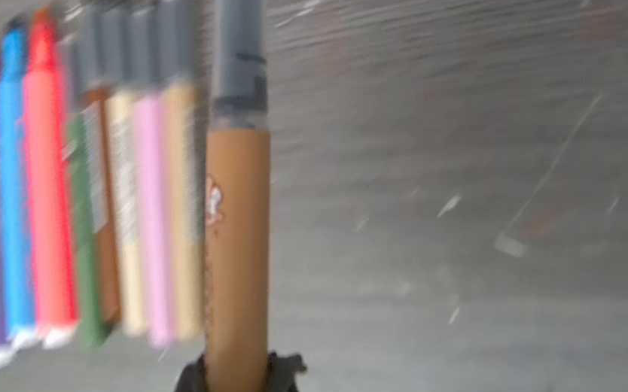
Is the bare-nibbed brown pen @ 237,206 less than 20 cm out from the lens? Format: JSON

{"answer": true}

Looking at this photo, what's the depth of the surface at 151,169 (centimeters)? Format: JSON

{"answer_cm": 17.4}

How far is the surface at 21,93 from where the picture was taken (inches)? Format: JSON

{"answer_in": 7.3}

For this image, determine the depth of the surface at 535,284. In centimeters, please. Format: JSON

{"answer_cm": 15.3}

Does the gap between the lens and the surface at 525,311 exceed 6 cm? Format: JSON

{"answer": true}

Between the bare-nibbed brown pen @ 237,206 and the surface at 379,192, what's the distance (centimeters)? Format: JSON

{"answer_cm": 8.1}

